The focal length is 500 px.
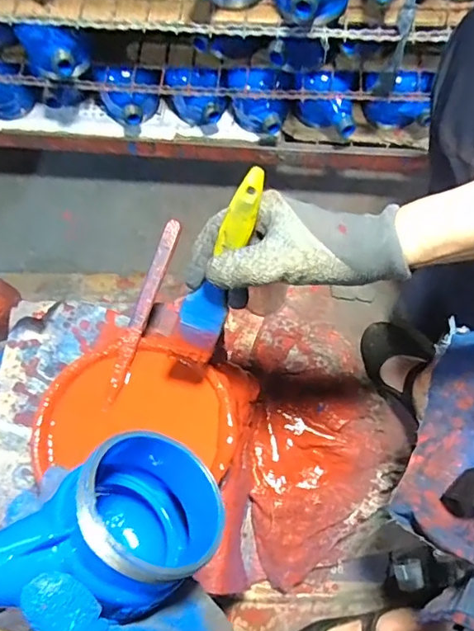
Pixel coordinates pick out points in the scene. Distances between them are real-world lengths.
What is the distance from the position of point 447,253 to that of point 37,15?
517 millimetres

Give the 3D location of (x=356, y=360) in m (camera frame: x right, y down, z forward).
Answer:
(0.175, 0.068, 0.722)

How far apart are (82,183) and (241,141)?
0.278m

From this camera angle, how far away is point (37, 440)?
0.457 m

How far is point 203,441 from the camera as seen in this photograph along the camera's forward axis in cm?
45.8

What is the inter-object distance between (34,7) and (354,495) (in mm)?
668

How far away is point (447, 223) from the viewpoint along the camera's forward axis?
0.337 metres

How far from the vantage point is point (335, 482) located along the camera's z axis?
622 mm

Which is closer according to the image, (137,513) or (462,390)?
(137,513)

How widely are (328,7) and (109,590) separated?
0.579m

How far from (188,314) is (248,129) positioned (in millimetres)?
445

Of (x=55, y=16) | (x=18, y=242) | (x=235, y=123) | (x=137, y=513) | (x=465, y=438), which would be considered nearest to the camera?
(x=137, y=513)

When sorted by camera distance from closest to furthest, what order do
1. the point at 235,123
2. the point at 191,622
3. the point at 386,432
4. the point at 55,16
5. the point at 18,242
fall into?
the point at 191,622
the point at 55,16
the point at 386,432
the point at 235,123
the point at 18,242

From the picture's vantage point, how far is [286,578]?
597 mm

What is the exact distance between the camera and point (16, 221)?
2.804ft

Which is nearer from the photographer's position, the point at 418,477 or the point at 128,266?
the point at 418,477

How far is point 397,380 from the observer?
25.54 inches

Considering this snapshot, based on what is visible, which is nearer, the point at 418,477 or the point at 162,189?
the point at 418,477

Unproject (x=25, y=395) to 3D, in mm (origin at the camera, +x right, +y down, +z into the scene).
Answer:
(-211, 82, 506)

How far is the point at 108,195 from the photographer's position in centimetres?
84.0

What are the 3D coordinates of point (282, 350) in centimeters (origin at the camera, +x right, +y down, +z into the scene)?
(6.7, 5.3, 71.8)

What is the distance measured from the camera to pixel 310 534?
0.599 meters

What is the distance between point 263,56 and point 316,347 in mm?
391
